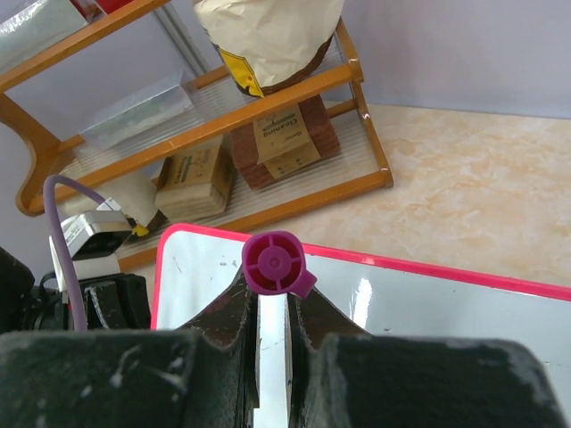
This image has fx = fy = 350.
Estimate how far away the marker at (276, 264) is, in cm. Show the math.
Physical span ~ 1.7 cm
Opposite edges: (243, 264), (306, 264)
Span in pixels = 306 - 243 = 63 px
Distance from the camera = focal length * physical span / span in pixels = 350 * 1.7 / 63 = 9.4 cm
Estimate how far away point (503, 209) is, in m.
0.382
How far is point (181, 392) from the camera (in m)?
0.036
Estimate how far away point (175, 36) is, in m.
0.705
